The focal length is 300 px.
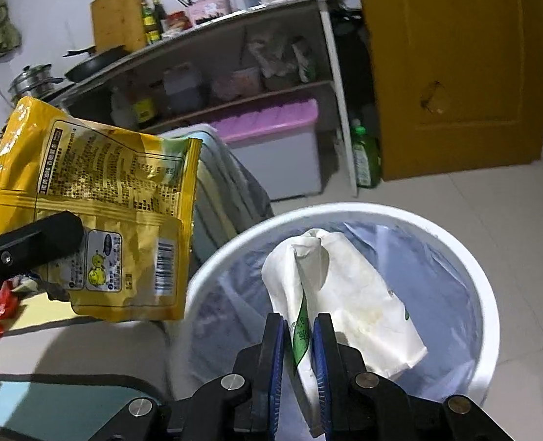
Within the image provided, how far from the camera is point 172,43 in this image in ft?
2.773

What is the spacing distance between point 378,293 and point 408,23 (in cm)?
99.7

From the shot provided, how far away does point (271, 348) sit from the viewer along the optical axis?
93 millimetres

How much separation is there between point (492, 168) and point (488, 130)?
18.6 cm

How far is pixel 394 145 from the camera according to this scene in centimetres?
102.3

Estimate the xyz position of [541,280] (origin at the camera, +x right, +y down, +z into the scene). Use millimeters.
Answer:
(768, 151, 589)

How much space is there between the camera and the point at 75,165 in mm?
126

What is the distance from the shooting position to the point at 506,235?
2.477 ft

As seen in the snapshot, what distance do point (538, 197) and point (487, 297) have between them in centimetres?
112.9

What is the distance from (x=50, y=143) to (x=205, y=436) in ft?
0.461

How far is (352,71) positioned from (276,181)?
530mm

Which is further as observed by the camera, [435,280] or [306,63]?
[306,63]

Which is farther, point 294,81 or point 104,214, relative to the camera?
point 294,81

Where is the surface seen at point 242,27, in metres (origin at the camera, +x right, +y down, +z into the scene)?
(-0.144, -0.858, 1.135)

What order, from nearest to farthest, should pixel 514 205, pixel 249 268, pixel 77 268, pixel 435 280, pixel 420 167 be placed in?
pixel 77 268
pixel 435 280
pixel 249 268
pixel 514 205
pixel 420 167

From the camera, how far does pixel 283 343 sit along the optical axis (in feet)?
0.352

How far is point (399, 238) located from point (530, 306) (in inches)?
26.06

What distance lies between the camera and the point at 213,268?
0.871ft

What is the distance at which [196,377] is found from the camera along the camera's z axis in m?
0.194

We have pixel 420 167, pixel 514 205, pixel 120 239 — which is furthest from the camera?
pixel 420 167

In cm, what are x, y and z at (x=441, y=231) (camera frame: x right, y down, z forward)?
(14.2, 0.7, 22.3)

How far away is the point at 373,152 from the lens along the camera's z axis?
1.050 meters

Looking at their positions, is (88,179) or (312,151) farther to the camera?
(312,151)
